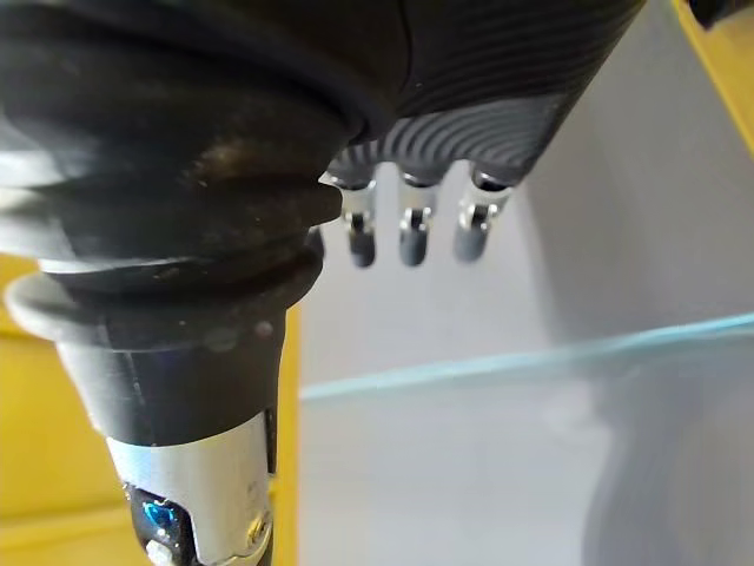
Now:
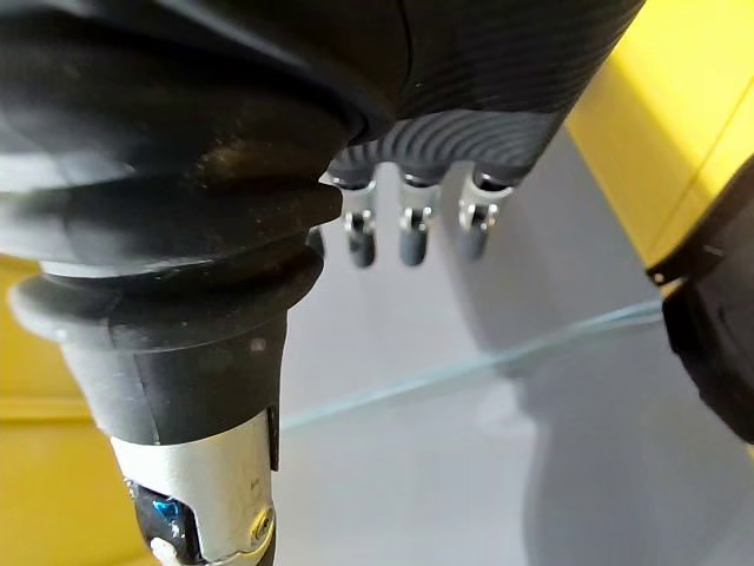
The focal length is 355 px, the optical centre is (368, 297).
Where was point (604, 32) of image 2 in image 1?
on the gripper
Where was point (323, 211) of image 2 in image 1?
on the gripper
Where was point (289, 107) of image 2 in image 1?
on the gripper
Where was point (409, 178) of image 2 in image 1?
on the gripper
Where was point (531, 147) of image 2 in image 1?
on the gripper
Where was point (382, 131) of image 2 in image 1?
on the gripper
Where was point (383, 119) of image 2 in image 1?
on the gripper
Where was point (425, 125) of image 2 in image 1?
on the gripper
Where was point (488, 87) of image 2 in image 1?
on the gripper
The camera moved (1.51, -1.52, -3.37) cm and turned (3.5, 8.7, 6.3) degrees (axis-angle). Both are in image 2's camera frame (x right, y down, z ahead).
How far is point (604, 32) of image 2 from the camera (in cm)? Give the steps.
Same point in image 1: it moves with the camera, so can't triangulate
Depth ≈ 7.2 cm
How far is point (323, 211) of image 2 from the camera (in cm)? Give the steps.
Same point in image 1: it moves with the camera, so can't triangulate
Depth ≈ 7.2 cm
